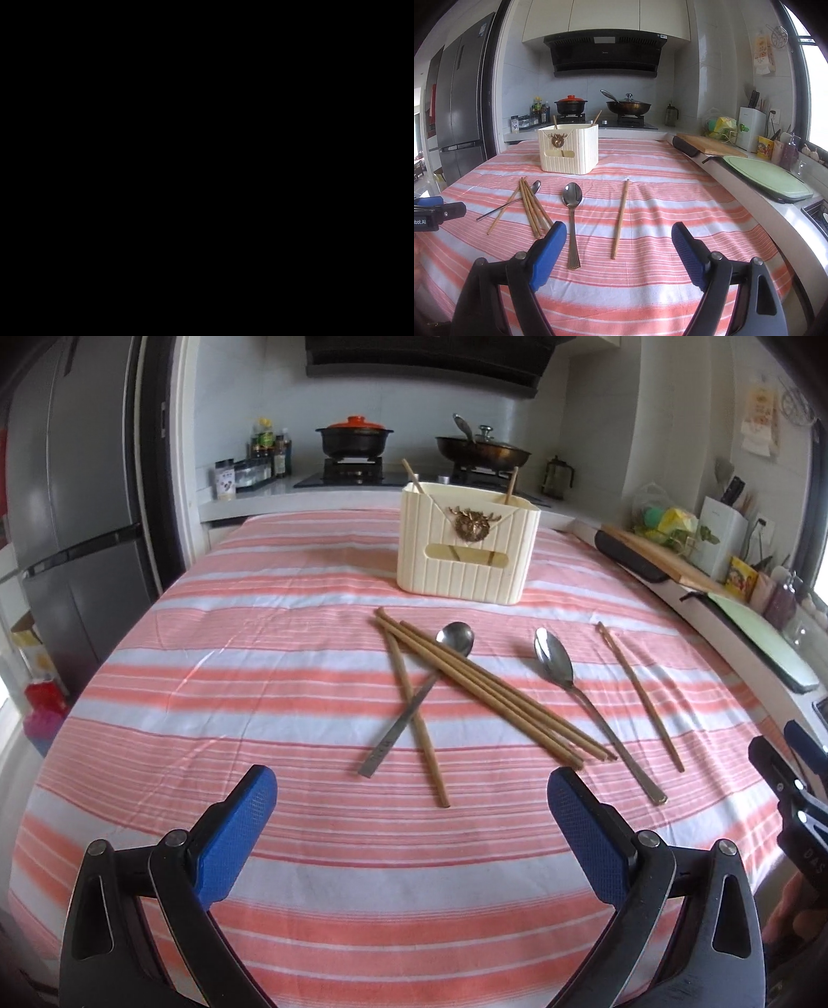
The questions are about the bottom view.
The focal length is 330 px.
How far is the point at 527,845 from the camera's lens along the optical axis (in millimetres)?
162

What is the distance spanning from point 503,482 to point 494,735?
3.244 feet

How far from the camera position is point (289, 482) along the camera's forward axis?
33.08 inches

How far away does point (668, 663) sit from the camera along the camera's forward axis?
33.5cm

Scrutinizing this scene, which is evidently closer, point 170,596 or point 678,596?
point 170,596

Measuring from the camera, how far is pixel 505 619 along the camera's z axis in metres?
0.36

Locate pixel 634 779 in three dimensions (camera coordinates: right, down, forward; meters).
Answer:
(0.170, 0.083, 0.201)

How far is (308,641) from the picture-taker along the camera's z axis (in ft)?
0.98

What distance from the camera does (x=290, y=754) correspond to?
20.1 cm

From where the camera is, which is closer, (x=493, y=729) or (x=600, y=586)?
(x=493, y=729)

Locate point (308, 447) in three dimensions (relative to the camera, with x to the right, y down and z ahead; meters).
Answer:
(-0.416, -0.901, 1.033)

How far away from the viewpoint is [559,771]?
10.1cm

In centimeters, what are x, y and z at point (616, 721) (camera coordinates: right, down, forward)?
(18.1, 4.4, 24.9)

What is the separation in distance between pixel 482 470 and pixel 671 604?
740 millimetres

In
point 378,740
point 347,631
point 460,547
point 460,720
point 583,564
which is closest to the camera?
point 378,740

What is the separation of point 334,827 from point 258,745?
0.08 m

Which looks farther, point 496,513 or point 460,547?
point 460,547

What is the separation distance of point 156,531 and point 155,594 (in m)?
0.20

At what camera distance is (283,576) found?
0.40m

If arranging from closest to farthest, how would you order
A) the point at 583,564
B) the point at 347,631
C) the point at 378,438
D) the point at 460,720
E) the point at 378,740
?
the point at 378,740, the point at 460,720, the point at 347,631, the point at 583,564, the point at 378,438

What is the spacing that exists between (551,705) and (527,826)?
0.12 metres

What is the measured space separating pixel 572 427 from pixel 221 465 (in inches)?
51.75

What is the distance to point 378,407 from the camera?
965mm
